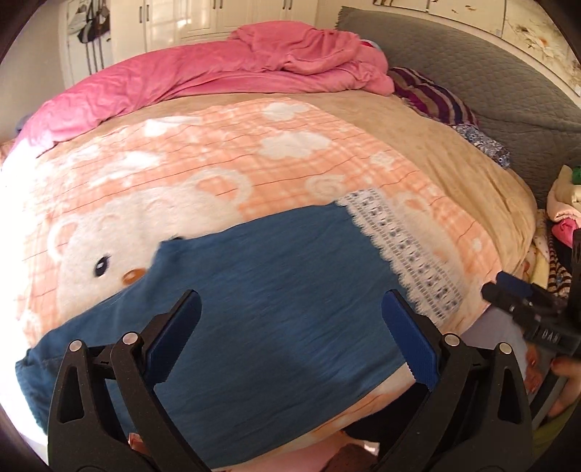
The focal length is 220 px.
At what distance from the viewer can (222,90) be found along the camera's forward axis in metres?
0.620

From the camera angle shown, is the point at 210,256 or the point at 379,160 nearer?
the point at 210,256

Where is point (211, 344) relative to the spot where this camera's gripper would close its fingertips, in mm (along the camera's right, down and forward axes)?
(-70, 66, 43)

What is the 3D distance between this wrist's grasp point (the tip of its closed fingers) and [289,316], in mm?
82

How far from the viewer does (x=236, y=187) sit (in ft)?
1.047

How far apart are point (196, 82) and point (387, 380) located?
34.83 inches

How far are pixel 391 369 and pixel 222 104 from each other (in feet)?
2.310

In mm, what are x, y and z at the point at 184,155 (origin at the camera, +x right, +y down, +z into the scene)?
(-193, -139, 360)

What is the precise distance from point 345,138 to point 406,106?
0.643 metres

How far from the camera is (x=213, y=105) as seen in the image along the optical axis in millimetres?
517

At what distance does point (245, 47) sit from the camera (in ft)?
2.074

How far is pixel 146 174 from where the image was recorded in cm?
32.6

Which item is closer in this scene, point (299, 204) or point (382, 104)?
point (299, 204)

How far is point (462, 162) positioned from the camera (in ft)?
1.626

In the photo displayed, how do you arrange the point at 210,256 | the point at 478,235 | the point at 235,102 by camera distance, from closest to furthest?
1. the point at 210,256
2. the point at 478,235
3. the point at 235,102

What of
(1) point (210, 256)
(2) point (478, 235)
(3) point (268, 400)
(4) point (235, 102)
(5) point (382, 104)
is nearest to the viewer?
(3) point (268, 400)

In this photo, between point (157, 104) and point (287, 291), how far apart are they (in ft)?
2.486

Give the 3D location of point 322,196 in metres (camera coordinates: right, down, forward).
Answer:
(0.047, -0.052, 0.326)

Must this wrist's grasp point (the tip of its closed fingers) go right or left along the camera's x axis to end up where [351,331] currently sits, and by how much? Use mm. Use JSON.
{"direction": "right", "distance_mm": 59}

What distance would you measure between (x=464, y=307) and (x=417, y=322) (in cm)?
25.0

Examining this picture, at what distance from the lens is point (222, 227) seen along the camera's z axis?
10.76 inches

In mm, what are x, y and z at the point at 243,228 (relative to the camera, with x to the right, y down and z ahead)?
(-54, -4, 256)

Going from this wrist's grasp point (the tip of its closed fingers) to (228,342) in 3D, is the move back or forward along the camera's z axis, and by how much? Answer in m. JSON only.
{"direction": "forward", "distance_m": 0.047}

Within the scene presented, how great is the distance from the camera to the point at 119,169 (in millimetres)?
332

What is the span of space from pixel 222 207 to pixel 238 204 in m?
0.023

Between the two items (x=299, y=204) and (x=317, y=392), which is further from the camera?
(x=299, y=204)

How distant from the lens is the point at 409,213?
314 mm
